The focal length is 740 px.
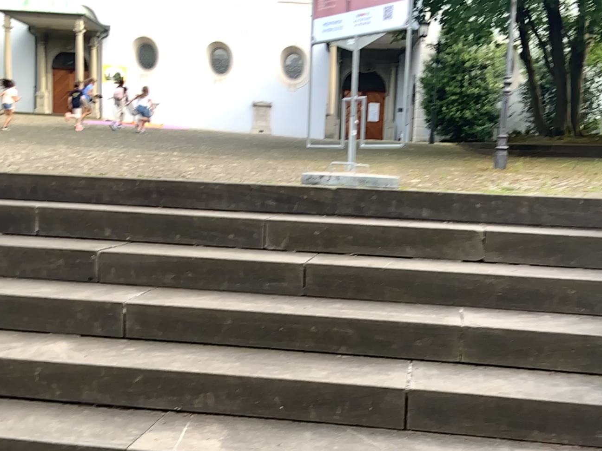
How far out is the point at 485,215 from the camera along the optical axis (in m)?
3.44

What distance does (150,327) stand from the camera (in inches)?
114

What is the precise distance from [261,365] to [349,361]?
0.31 metres

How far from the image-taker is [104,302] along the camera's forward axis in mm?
2938

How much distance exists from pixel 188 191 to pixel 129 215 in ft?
1.18

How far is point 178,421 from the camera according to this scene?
2.38 metres

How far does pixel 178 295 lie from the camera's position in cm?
299

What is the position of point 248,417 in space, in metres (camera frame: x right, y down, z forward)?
(-0.17, 0.63, 2.40)

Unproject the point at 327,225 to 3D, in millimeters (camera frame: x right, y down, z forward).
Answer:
(130, 3, 3539)

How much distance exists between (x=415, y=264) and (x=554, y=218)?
2.33 feet

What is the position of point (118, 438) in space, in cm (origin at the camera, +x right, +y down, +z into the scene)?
(-56, 65, 228)

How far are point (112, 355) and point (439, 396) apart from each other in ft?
3.89

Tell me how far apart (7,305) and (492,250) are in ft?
6.64

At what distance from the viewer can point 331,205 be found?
3.68 meters

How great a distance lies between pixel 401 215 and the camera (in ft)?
11.6

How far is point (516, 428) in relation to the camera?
2.25m

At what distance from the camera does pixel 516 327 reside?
274 centimetres
